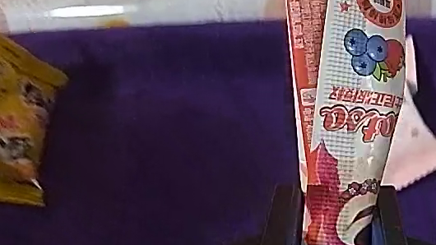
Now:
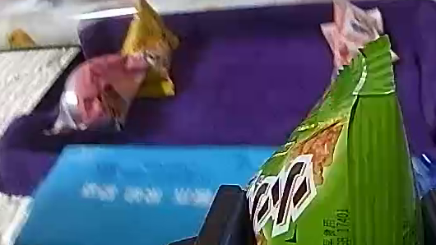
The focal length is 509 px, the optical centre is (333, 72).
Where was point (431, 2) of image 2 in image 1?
out of view
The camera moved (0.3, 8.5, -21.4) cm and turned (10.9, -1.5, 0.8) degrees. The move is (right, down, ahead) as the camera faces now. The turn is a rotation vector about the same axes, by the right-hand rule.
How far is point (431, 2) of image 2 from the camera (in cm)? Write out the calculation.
Same point in image 1: out of view, so can't triangulate
Estimated depth ≈ 44.2 cm
